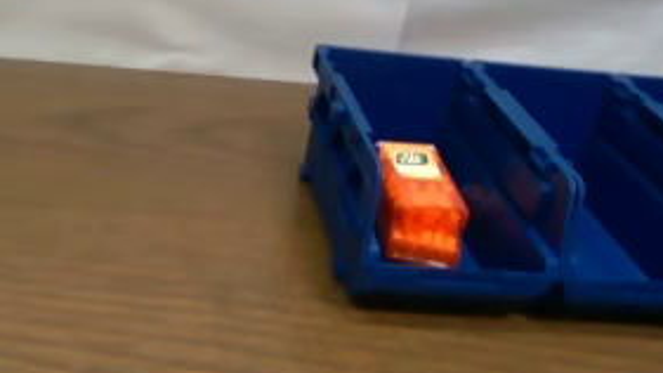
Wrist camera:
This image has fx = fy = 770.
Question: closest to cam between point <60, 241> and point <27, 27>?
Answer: Point <60, 241>

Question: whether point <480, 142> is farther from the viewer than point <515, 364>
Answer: Yes

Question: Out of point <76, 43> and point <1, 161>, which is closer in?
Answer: Point <1, 161>

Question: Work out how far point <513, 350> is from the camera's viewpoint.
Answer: 40.4 cm

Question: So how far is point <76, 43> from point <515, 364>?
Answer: 40.1 cm

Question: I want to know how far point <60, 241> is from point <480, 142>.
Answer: 24.7 cm

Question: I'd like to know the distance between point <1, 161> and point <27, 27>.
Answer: 16.8 cm

